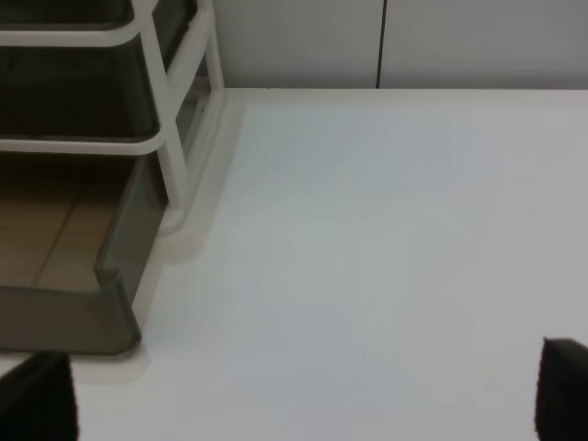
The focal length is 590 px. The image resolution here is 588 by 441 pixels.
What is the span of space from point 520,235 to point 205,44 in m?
0.341

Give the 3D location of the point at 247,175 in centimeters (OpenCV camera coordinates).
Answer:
(-4.6, -4.5, 58.1)

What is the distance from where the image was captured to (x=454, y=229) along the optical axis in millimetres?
518

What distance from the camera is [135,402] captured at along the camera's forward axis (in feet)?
1.350

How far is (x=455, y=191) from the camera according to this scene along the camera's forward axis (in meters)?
0.552

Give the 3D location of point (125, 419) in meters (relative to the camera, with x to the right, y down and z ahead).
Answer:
(-0.115, 0.136, 0.403)

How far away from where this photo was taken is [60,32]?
37.9 cm

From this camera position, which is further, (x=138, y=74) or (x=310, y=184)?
(x=310, y=184)

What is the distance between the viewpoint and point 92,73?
405mm

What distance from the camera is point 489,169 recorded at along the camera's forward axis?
1.878 ft

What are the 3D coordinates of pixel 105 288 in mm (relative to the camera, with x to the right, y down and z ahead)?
(-122, 44, 380)

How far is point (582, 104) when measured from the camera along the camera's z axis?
640 millimetres

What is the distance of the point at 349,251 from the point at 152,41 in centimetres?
22.9

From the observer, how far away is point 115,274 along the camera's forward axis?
1.267 ft

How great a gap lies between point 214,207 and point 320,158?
0.122 meters

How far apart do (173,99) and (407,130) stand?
0.263 m

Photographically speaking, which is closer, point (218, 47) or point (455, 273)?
point (455, 273)

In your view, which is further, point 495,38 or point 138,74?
point 495,38

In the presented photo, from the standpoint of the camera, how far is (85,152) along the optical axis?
448mm

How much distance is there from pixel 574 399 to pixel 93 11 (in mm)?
361

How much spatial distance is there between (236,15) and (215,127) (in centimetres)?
14.0
